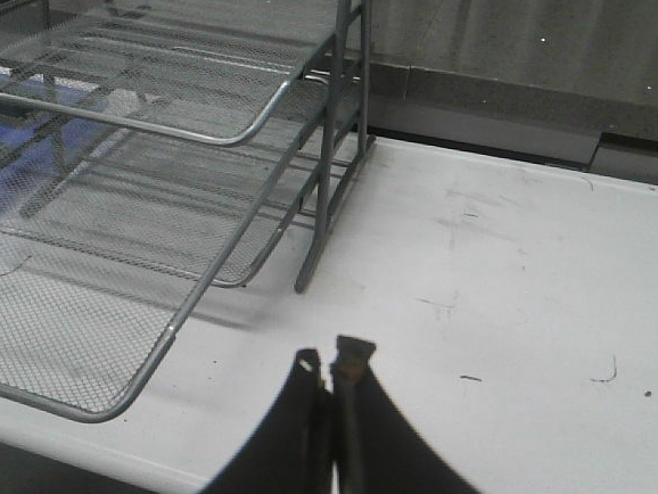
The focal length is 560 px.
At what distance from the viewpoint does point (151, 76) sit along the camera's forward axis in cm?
43.5

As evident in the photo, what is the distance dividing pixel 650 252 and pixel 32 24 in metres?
0.606

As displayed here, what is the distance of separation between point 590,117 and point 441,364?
14.15 inches

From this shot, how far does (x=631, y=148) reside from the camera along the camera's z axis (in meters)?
0.637

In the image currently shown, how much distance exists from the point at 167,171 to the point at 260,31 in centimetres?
17.8

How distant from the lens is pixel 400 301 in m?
0.483

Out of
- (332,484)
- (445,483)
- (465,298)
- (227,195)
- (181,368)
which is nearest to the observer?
(445,483)

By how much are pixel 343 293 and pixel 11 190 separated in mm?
311

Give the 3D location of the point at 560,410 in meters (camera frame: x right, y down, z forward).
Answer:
(0.165, 0.116, 0.407)

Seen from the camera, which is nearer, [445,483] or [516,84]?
[445,483]

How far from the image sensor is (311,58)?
0.395 meters

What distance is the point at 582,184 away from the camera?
64.4cm

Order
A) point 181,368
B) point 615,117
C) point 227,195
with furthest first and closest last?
point 615,117, point 227,195, point 181,368

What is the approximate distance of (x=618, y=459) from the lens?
14.95 inches

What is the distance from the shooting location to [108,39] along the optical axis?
0.489 metres

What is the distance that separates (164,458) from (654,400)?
1.141 feet

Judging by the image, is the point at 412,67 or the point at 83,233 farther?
the point at 412,67

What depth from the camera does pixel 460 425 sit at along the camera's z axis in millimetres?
392

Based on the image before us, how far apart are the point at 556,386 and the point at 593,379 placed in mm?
32

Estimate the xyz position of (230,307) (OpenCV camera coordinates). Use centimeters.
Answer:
(-8.1, 5.0, 46.3)

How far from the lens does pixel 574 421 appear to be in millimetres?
400

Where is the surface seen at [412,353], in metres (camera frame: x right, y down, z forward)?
(0.065, 0.083, 0.439)

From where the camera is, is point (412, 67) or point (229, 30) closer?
point (229, 30)
